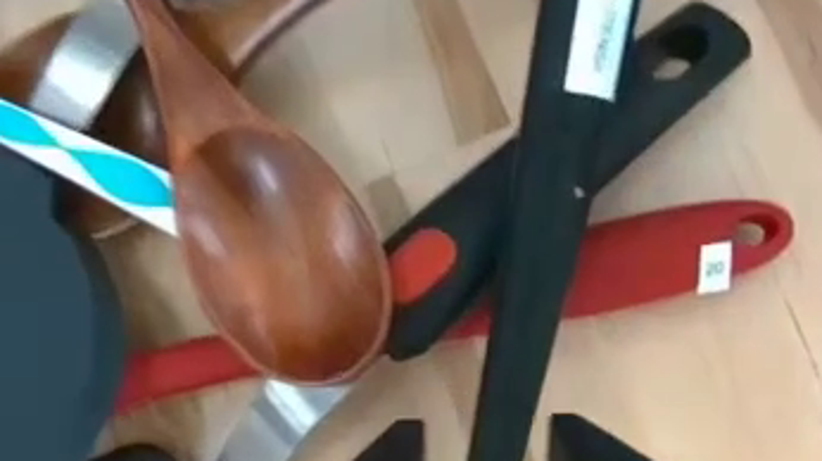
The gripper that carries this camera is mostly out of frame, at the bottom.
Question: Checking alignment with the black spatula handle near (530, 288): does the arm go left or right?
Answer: Right

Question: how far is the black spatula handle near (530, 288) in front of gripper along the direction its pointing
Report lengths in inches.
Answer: 2.4 in

